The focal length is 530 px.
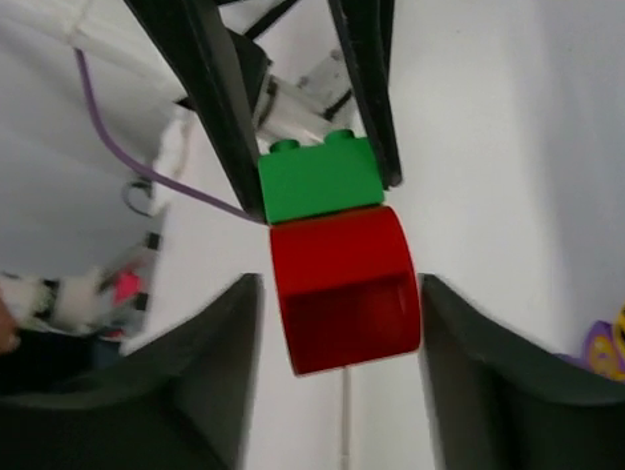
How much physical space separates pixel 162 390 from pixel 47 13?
42.4 centimetres

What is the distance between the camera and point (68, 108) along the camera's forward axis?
4.013 feet

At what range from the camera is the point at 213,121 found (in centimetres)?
13.4

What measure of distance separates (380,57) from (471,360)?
3.09 inches

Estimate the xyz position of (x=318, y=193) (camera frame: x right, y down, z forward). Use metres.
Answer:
(0.002, -0.011, 0.137)

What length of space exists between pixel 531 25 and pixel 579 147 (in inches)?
4.61

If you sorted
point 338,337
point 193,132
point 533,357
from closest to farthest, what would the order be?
1. point 533,357
2. point 338,337
3. point 193,132

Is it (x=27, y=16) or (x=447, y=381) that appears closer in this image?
(x=447, y=381)

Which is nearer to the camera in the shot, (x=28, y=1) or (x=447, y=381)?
(x=447, y=381)

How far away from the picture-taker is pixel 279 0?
798mm

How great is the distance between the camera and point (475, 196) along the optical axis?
1.228 feet

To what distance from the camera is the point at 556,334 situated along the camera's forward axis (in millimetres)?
296

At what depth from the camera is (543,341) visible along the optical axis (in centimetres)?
30.1

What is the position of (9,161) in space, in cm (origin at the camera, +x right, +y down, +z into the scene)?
(-79.1, -19.3, 141.0)

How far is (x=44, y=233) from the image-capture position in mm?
1799

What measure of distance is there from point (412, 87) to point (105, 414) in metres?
0.46

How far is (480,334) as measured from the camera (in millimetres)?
96

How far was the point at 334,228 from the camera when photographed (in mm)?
130

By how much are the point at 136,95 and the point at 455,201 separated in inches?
38.27

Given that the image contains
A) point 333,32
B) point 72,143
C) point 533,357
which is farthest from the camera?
point 72,143

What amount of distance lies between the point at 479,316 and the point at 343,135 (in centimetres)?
6.3

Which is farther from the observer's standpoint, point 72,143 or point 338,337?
point 72,143

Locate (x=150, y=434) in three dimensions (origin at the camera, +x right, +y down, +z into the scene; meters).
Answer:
(-0.019, 0.024, 0.065)
